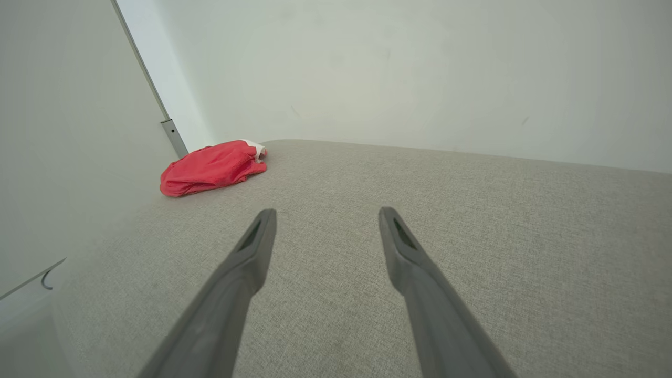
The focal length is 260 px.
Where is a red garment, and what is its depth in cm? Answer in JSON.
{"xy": [218, 166], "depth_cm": 40.6}
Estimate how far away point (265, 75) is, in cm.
77.4
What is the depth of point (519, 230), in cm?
21.8
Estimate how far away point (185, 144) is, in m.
1.094
